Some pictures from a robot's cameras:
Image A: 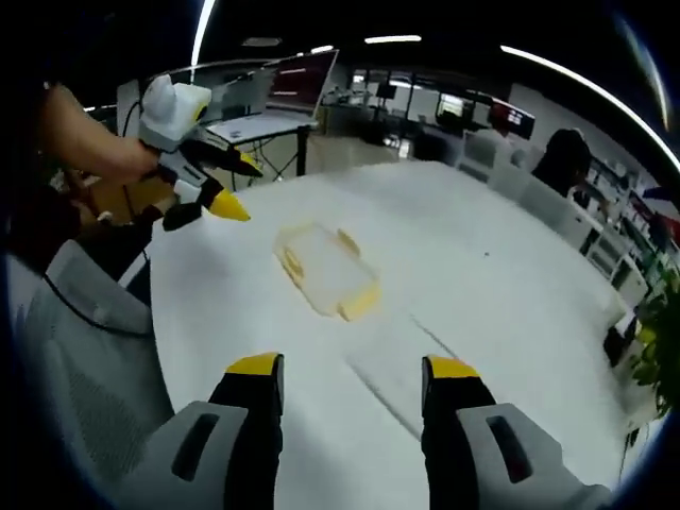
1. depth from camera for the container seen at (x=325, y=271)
The camera is 13.0 inches from the container seen at (x=325, y=271).
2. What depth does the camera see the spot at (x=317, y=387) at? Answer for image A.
Depth: 7.9 inches.
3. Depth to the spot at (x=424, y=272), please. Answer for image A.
Around 14.0 inches.
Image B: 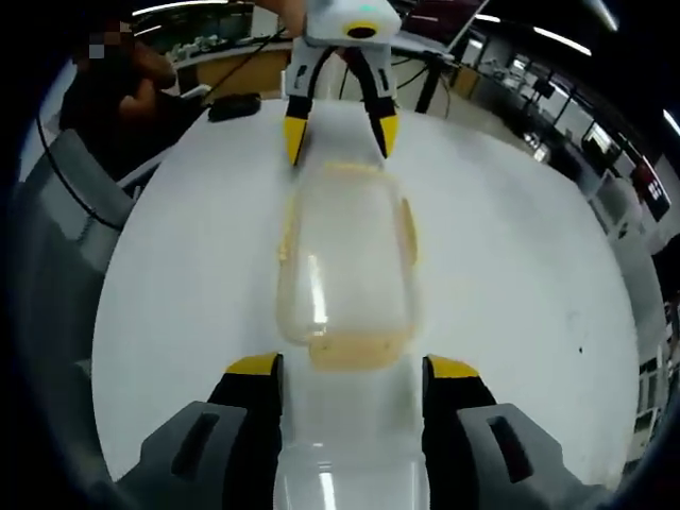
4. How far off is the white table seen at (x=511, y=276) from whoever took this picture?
About 8.0 inches.
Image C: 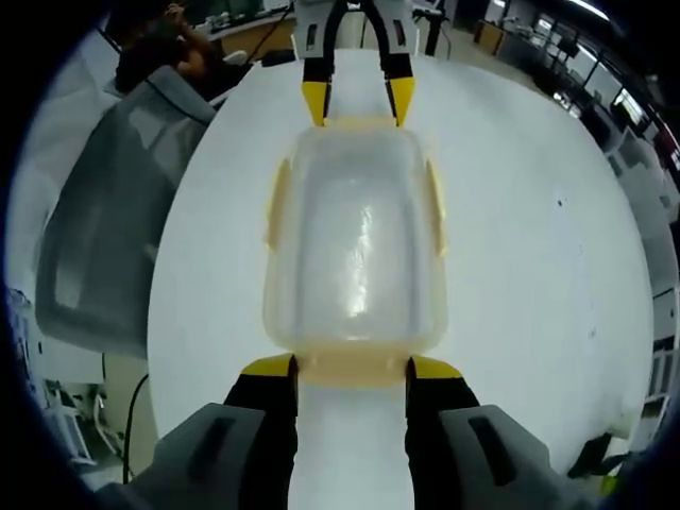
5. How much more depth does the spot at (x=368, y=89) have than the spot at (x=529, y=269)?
Close to 4.3 inches.
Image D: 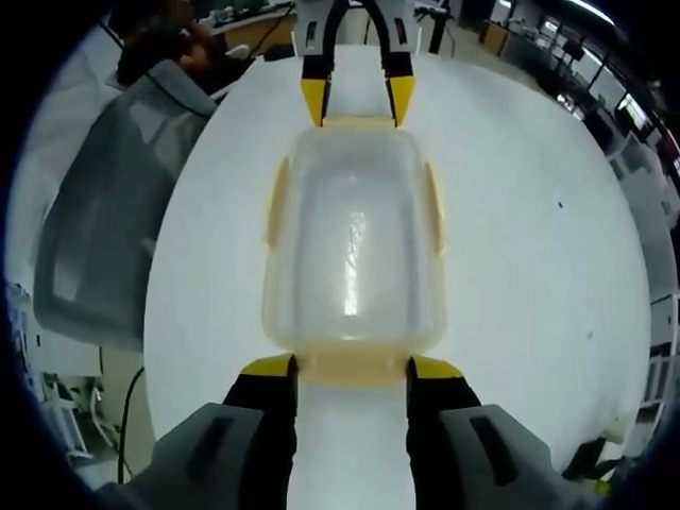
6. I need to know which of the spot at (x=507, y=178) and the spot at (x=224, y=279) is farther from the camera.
The spot at (x=507, y=178) is deeper.
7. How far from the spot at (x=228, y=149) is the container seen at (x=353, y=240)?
They're about 8.8 inches apart.
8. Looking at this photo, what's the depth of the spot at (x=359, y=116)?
10.6 inches, roughly.
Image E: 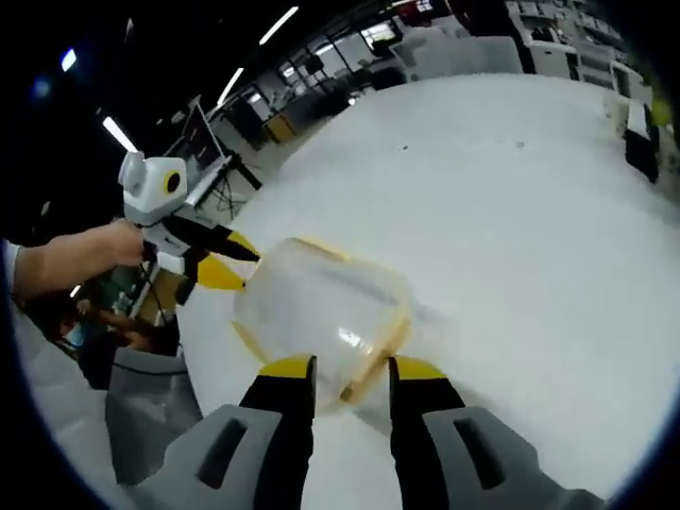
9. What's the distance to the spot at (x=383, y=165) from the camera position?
It's 14.9 inches away.
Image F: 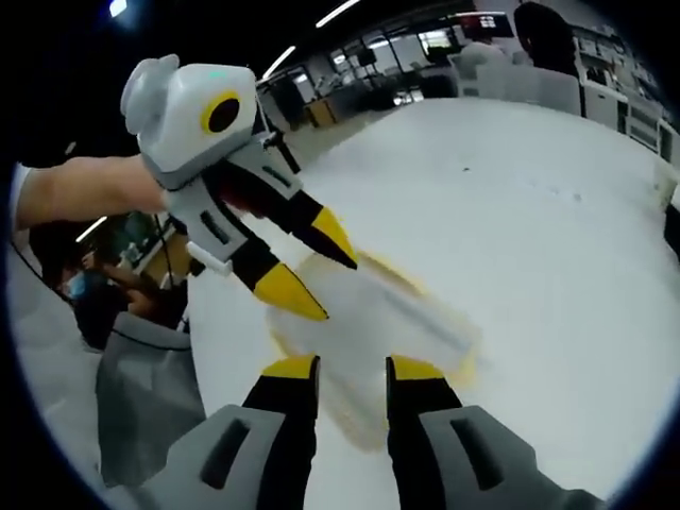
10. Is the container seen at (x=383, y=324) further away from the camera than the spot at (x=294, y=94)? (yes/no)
No
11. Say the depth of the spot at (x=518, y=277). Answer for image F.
It's 7.4 inches away.
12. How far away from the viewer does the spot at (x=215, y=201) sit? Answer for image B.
Estimated at 7.8 inches.
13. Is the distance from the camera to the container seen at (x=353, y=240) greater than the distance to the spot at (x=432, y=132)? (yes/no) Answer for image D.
No
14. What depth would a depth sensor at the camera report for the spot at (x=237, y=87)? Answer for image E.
Estimated at 151.0 inches.
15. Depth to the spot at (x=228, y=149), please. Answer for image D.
The camera is 10.1 inches from the spot at (x=228, y=149).
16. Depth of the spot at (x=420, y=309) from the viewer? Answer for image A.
11.7 inches or so.
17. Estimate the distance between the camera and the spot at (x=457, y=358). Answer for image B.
The depth is 6.0 inches.
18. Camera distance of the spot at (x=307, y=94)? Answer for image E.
I'd say 155.7 inches.
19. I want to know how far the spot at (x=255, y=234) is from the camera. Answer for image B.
Around 7.3 inches.
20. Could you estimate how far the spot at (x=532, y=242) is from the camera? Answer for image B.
It's about 9.5 inches away.
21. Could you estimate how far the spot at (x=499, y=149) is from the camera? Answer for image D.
10.2 inches from the camera.
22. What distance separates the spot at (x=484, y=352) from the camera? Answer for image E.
Approximately 5.7 inches.
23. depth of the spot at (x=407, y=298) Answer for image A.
12.2 inches or so.
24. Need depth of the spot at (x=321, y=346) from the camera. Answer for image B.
The spot at (x=321, y=346) sits about 5.7 inches away.
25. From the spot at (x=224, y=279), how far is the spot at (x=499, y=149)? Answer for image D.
They're about 16.0 inches apart.
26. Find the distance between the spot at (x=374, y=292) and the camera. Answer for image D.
Roughly 7.4 inches.
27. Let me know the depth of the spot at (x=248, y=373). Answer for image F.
Close to 9.8 inches.
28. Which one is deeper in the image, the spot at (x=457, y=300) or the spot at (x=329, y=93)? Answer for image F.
The spot at (x=329, y=93) sits farther back.
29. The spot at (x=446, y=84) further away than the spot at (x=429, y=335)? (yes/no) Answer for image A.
Yes
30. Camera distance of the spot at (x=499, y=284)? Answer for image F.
The spot at (x=499, y=284) sits about 7.7 inches away.
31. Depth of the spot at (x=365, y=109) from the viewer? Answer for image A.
The camera is 169.2 inches from the spot at (x=365, y=109).
